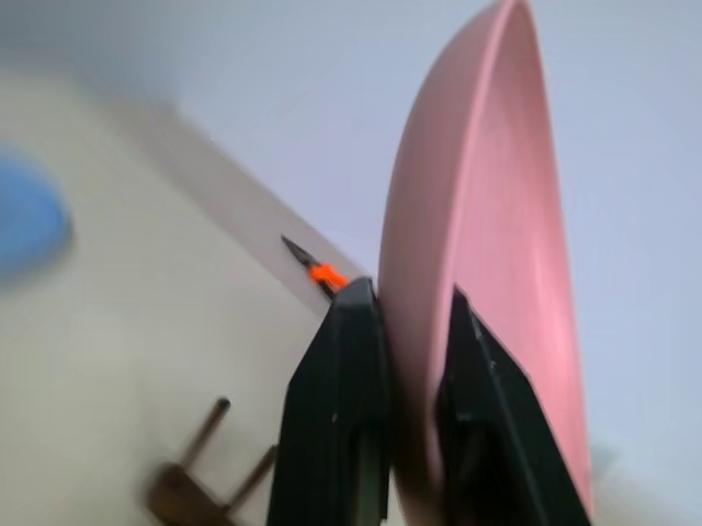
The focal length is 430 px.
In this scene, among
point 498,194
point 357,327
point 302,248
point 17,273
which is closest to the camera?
point 357,327

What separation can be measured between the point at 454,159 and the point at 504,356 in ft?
0.10

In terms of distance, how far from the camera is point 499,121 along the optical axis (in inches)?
6.38

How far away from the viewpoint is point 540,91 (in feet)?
0.56

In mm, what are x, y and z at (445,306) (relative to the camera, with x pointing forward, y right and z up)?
(64, 15, -6)

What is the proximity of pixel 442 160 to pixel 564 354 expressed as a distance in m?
0.20

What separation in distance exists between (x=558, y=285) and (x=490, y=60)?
0.602 feet

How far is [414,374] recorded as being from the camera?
0.214 ft

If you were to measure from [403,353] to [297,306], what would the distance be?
0.45 m

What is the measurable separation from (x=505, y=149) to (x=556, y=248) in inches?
3.06

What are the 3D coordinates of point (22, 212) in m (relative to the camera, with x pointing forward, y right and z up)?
(0.371, -0.278, 0.044)

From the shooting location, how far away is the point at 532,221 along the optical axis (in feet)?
0.67

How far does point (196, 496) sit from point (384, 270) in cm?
24.7

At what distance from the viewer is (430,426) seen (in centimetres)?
6.2

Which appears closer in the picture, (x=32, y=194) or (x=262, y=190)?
(x=32, y=194)

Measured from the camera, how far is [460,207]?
6.4cm

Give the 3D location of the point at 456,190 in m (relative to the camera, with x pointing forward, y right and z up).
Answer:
(0.064, 0.017, 0.011)

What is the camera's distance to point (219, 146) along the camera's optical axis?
0.76 meters

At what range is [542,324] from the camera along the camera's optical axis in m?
0.21

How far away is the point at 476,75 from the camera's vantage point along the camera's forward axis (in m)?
0.07

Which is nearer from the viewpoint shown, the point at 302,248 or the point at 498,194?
the point at 498,194

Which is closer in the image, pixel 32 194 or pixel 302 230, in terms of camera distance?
pixel 32 194

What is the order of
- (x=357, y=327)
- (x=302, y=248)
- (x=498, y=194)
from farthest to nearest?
(x=302, y=248), (x=498, y=194), (x=357, y=327)
